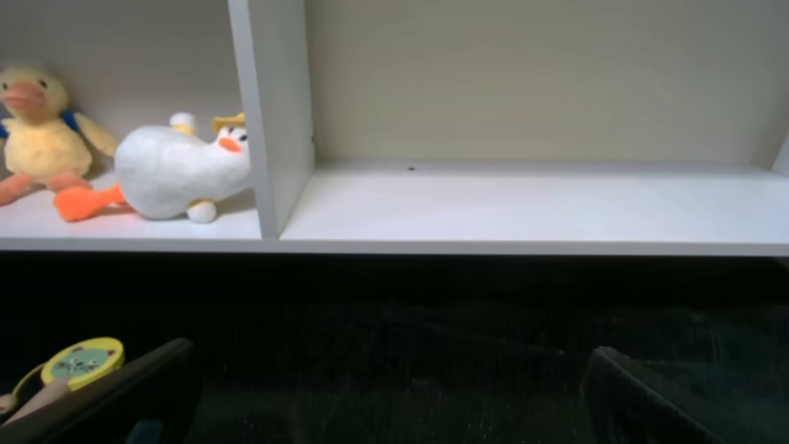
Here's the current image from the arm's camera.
To centre the yellow plush duck at <37, 122> in view, should the wrist camera pan right or left?
[A] left [B] right
A
Hauling the white plush duck at <179, 173> over to the yellow plush duck at <37, 122>, which side of the white plush duck at <179, 173> is the leading side, left or right?
[A] right [B] left
B
